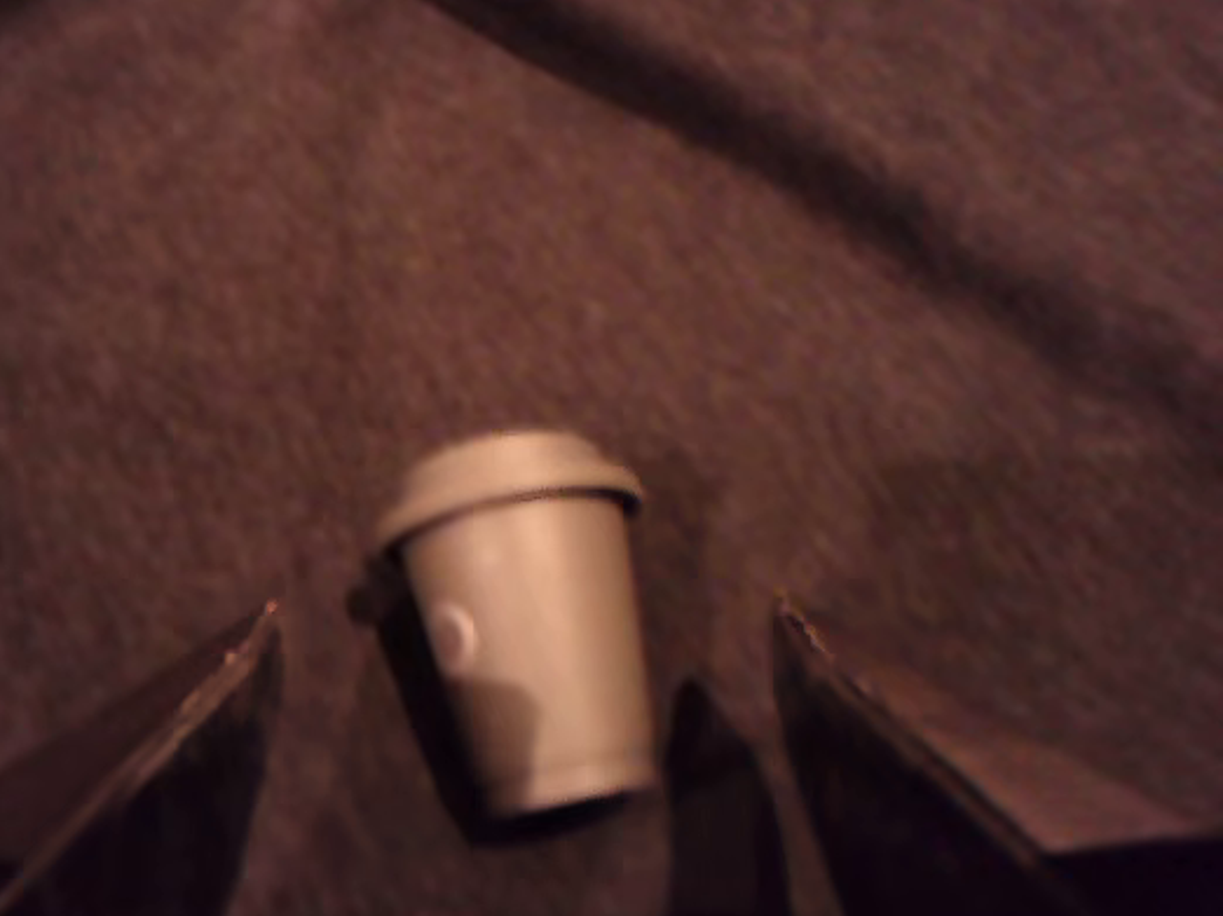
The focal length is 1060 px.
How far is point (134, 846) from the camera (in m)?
0.093
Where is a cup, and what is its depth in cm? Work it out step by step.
Position in the image: (507, 525)
Edge pixels: (492, 437), (571, 801)
Size in the image = sqrt((571 - 492)^2 + (801 - 437)^2) = 372 px
Physical size: about 4.2 cm
Distance = focal length * physical size / size in the image = 1060 * 4.2 / 372 = 12.0 cm
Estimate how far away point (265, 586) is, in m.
0.151
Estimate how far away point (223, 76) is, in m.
0.207
